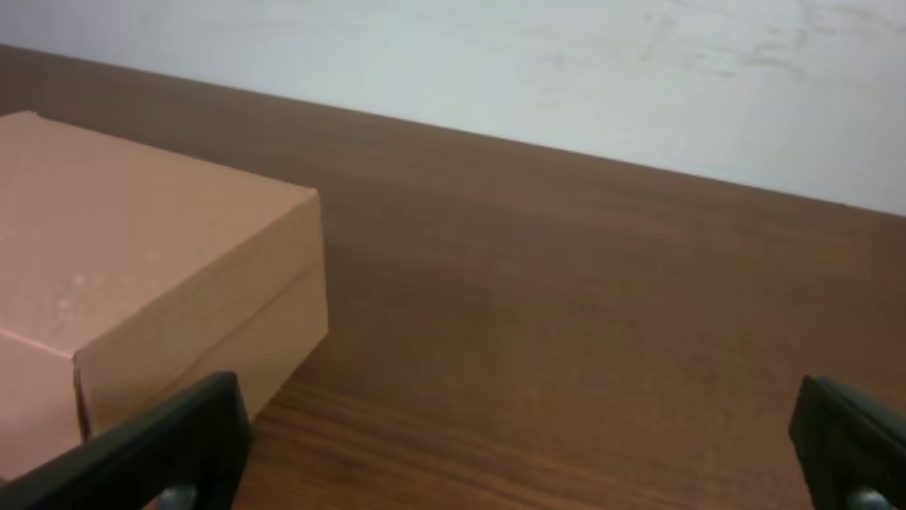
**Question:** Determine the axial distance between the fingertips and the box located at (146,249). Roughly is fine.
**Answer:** 128 mm

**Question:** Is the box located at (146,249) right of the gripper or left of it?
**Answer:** left

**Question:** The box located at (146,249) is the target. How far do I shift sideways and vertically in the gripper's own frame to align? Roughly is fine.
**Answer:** left 156 mm; down 46 mm

